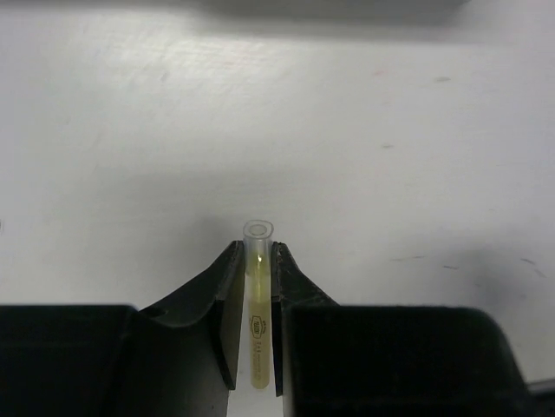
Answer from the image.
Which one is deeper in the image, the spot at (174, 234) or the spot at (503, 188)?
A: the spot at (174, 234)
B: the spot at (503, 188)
B: the spot at (503, 188)
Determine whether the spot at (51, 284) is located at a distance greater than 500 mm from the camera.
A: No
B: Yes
A: No
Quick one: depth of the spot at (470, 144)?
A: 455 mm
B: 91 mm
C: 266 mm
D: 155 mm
C: 266 mm
